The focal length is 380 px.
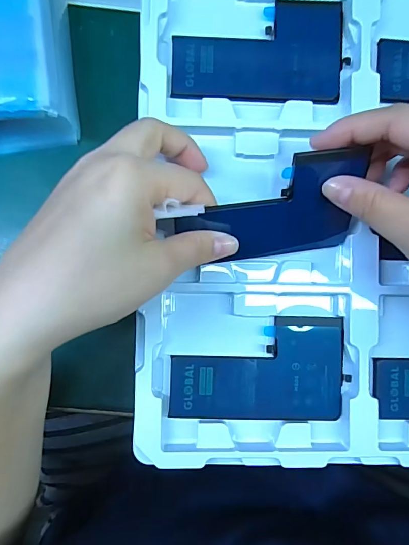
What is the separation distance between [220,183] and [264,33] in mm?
101

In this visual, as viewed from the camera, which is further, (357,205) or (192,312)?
(192,312)

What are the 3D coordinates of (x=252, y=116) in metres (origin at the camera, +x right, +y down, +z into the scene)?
(0.030, -0.099, 0.250)

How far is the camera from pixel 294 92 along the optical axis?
25.4 centimetres

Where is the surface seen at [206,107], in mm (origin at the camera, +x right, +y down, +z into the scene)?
(1, -105, 248)

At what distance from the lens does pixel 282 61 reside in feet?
0.84

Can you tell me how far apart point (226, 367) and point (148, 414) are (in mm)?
56

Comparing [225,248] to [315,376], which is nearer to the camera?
[225,248]

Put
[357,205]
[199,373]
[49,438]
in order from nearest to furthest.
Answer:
1. [357,205]
2. [199,373]
3. [49,438]

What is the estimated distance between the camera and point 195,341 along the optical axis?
24.6 cm

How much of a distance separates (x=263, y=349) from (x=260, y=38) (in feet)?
0.66

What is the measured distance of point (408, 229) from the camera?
188 millimetres

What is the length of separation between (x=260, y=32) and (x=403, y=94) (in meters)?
0.10

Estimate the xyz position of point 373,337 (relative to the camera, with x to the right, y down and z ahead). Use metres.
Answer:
(0.106, 0.041, 0.242)

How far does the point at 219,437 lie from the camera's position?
237mm

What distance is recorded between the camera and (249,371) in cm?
24.2

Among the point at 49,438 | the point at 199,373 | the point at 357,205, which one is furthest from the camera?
the point at 49,438

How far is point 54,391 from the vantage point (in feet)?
0.90

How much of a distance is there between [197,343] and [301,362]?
0.07m

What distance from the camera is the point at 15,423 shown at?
0.20m

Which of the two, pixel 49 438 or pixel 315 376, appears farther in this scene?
pixel 49 438

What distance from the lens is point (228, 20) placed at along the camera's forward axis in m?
0.26

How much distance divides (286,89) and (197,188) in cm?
10.6
